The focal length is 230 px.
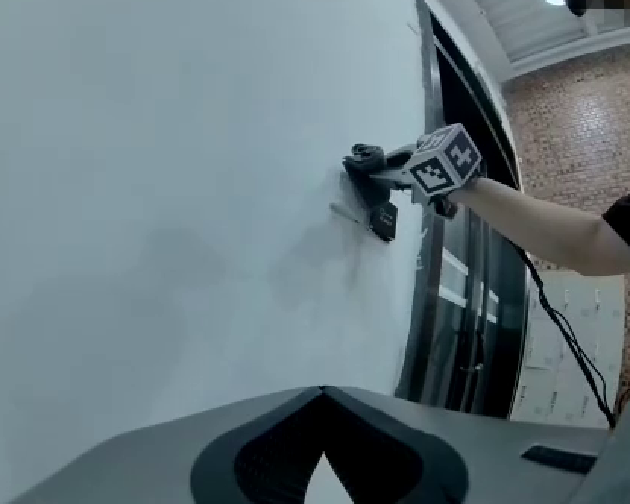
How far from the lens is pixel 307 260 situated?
0.366m

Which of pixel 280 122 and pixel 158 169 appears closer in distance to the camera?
pixel 158 169

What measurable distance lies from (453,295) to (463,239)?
1.102 ft

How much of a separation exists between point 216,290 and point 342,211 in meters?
0.255

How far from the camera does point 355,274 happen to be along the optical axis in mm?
421

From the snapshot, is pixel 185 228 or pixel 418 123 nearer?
pixel 185 228

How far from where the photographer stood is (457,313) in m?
1.029

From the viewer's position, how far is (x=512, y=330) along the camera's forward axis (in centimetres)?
138.0

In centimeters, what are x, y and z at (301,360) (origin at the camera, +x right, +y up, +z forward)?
(-2.2, -17.1, 33.9)

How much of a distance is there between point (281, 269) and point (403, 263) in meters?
0.294

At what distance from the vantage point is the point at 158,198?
0.248 meters

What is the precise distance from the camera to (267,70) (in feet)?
1.120

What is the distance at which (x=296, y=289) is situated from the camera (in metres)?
0.349

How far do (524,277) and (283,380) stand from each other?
6.843 feet

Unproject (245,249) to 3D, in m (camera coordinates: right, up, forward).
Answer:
(-0.097, 0.004, 0.310)

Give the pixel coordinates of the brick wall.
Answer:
[583, 140]

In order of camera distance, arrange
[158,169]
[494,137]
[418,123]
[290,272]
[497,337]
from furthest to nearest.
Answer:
[497,337] → [494,137] → [418,123] → [290,272] → [158,169]

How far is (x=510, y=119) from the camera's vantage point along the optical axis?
1.529 metres
